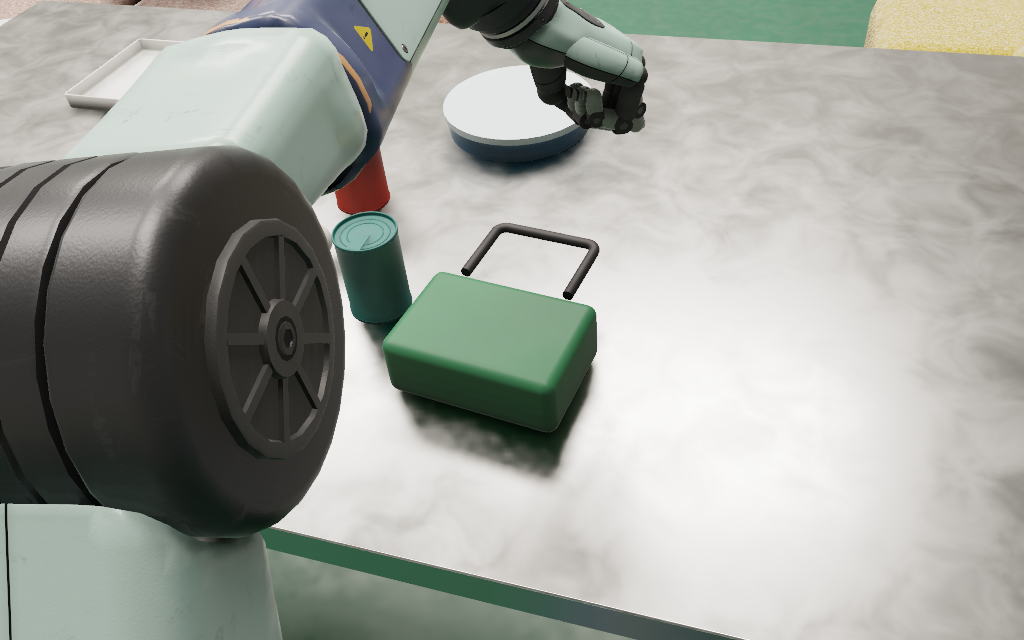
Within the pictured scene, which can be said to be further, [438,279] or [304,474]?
[438,279]

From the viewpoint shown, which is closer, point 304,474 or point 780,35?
point 304,474

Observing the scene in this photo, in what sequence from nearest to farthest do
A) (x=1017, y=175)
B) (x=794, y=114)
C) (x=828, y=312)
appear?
(x=828, y=312), (x=1017, y=175), (x=794, y=114)

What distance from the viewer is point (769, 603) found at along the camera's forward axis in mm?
607

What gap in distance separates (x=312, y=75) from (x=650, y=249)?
65.3 cm

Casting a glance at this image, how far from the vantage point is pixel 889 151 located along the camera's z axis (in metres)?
1.005

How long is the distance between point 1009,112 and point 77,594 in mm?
1132

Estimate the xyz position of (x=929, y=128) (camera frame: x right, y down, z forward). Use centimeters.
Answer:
(48.8, -22.4, 103.4)

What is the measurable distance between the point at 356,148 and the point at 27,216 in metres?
0.132

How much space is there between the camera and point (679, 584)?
623mm

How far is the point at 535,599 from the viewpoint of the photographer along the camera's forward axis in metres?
0.636

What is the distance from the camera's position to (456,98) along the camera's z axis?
3.626 ft

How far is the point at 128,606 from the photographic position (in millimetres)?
196

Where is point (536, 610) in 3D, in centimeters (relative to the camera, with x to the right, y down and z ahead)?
(1.8, 21.2, 64.7)

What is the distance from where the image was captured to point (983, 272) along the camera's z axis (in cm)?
84.1

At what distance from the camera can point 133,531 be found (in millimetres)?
197

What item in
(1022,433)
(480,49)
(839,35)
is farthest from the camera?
(839,35)

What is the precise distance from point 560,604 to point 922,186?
62.2 cm

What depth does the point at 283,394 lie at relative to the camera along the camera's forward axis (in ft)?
0.745

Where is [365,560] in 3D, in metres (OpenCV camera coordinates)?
(-0.112, 0.184, 0.676)

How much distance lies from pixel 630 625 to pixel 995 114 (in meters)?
0.792

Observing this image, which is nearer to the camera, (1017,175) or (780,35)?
(1017,175)

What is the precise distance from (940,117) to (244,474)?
1.051 meters
